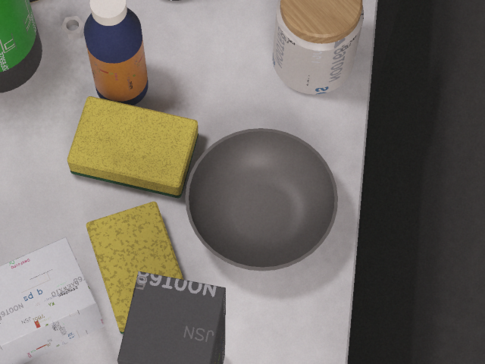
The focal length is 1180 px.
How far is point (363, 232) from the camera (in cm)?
192.7
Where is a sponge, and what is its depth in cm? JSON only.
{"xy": [133, 146], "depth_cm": 106.8}
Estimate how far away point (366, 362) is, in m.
1.617
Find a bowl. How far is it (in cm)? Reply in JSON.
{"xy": [261, 199], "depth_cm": 107.8}
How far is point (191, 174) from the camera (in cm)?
104.8
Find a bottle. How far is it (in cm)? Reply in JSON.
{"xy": [116, 51], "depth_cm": 101.5}
